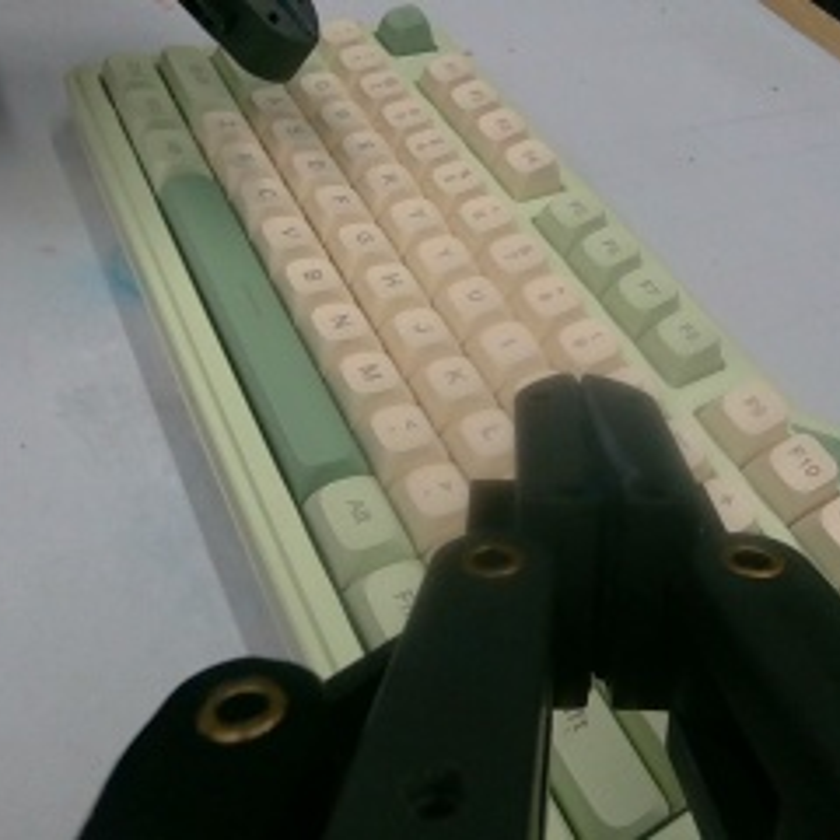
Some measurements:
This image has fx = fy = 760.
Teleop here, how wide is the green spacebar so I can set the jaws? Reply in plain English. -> 1.7 centimetres wide.
